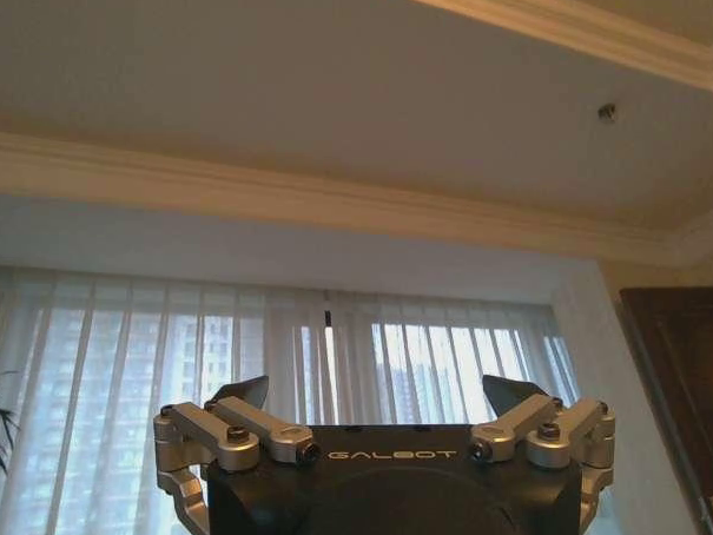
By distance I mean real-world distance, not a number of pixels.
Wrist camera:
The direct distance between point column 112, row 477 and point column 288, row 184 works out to five feet.
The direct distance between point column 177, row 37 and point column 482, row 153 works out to four feet.
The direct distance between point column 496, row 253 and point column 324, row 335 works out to four feet.
